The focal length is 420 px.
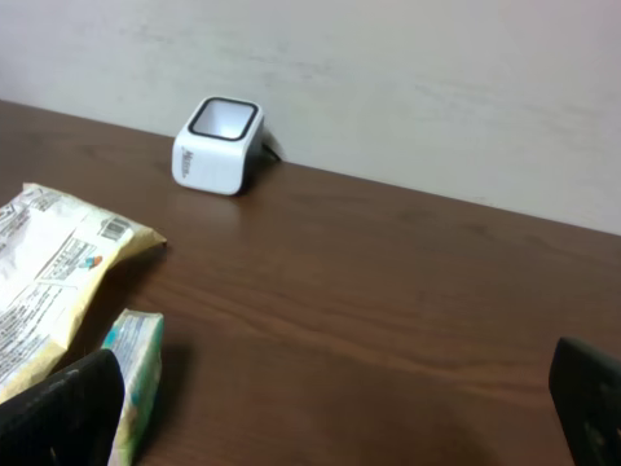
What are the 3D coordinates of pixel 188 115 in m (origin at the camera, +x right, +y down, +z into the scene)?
(-0.185, -0.178, 0.644)

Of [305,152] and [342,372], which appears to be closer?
[342,372]

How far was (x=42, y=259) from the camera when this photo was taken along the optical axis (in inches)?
12.44

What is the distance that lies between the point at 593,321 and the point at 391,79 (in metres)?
0.369

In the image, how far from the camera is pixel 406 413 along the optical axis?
288 millimetres

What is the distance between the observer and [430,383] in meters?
0.312

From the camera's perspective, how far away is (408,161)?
59.5 cm

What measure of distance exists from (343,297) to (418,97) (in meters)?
0.311

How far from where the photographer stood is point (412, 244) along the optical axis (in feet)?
1.582

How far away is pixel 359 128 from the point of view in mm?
590

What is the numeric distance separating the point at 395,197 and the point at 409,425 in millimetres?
356

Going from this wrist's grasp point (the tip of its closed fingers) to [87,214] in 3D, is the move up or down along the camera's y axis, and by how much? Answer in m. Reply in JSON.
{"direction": "up", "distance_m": 0.050}

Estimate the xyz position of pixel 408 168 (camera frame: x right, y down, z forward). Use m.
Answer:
(0.142, -0.093, 0.601)

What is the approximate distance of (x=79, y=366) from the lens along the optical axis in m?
0.086

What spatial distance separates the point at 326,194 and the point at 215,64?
0.809ft

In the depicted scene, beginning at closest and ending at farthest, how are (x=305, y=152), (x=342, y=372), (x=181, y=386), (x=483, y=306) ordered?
(x=181, y=386), (x=342, y=372), (x=483, y=306), (x=305, y=152)

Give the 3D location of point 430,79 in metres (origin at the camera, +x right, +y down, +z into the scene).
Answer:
(0.156, -0.199, 0.537)

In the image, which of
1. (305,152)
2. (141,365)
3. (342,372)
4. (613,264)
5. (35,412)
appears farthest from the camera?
(305,152)

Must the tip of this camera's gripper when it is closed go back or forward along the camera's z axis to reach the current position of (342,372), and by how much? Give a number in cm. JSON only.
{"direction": "forward", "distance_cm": 21.8}

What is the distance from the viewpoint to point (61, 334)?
0.278m

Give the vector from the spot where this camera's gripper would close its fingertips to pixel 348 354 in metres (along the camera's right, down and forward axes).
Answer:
(0.026, 0.060, 0.234)

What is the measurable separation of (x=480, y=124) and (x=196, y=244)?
394 millimetres

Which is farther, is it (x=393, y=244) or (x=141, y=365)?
(x=393, y=244)

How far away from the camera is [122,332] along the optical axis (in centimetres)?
25.4

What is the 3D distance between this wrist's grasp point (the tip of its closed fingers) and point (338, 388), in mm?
218

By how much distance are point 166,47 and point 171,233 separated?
0.318 m

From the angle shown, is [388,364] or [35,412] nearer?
[35,412]
